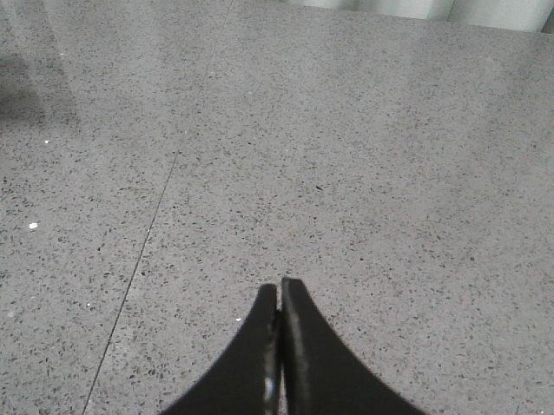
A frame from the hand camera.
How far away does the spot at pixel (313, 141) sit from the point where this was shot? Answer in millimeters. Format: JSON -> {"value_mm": 396}
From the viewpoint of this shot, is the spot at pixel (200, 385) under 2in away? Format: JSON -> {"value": false}
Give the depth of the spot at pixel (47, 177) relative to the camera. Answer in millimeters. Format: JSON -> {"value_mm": 334}
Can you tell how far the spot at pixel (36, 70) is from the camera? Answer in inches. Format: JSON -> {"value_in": 16.9}
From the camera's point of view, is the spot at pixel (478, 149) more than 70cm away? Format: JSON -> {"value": false}
